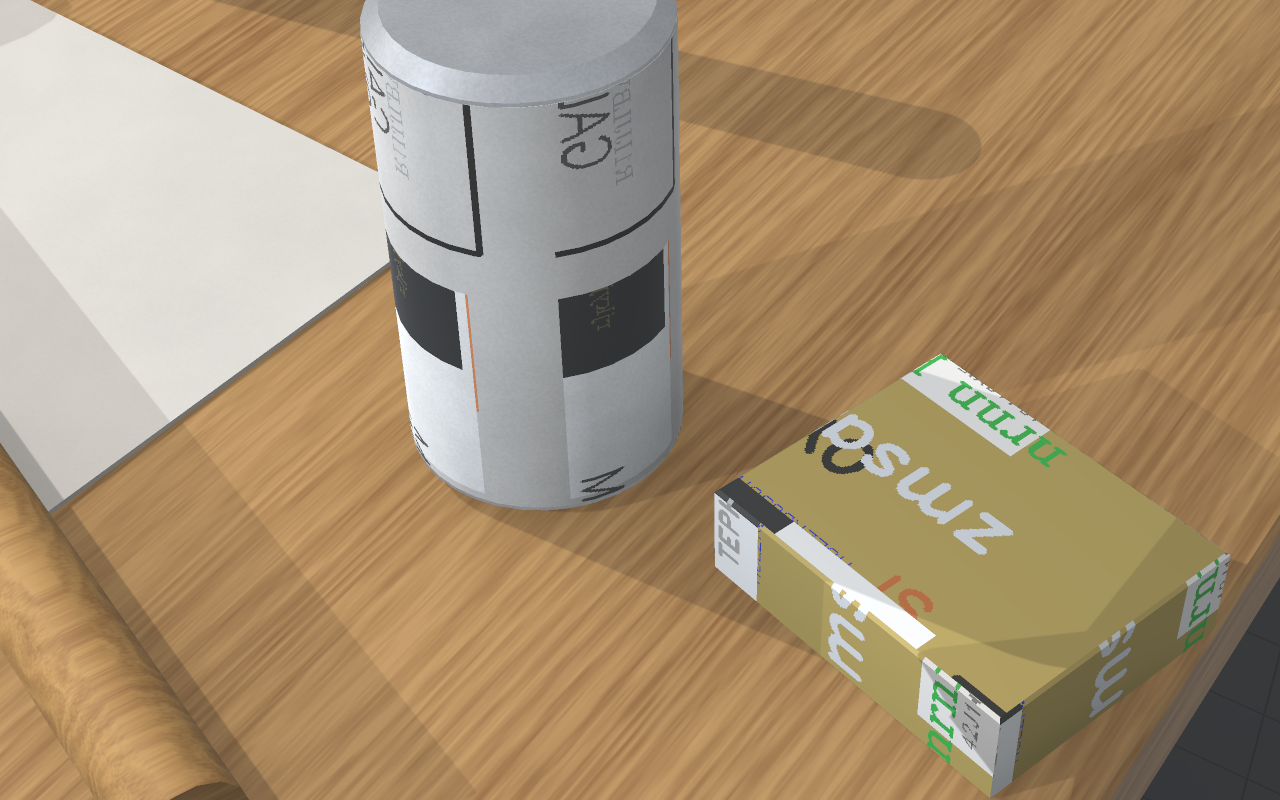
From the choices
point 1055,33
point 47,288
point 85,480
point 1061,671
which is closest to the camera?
point 1061,671

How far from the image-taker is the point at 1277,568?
52.3 cm

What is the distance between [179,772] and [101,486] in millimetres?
117

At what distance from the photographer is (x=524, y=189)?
0.448 meters

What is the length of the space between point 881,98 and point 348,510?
8.45 inches

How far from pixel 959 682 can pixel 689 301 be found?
16.2cm

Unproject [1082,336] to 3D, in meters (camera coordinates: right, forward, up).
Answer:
(0.112, 0.557, 0.016)

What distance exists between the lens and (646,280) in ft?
1.572

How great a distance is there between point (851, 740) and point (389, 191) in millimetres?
152

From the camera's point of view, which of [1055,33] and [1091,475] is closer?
[1091,475]

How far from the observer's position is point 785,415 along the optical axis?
1.766 ft

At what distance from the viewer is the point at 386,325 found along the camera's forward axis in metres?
0.567

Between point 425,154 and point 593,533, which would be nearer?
point 425,154

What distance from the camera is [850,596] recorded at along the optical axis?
46.0 centimetres

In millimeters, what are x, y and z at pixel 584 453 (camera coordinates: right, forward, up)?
(-13, 500, -12)

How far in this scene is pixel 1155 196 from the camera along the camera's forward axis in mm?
599

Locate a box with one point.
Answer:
(968,569)

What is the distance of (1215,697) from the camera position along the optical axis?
959 mm
